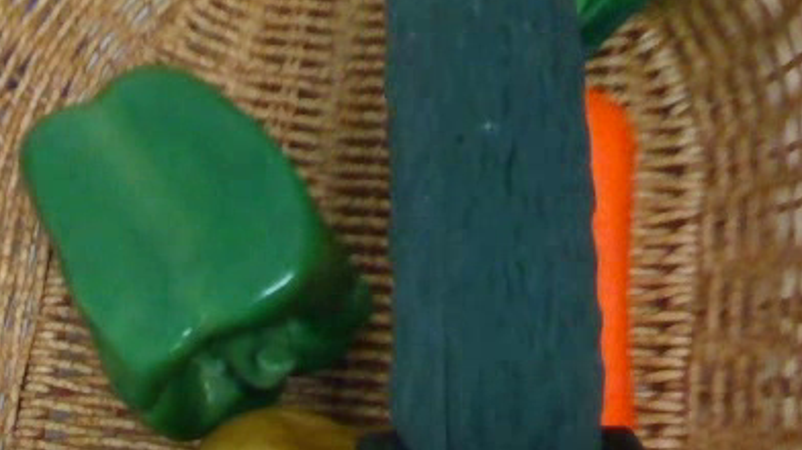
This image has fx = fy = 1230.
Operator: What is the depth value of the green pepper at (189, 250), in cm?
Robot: About 26.7 cm.
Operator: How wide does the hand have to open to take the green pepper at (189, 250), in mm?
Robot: About 57 mm.
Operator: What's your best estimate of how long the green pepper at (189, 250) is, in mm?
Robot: About 82 mm.
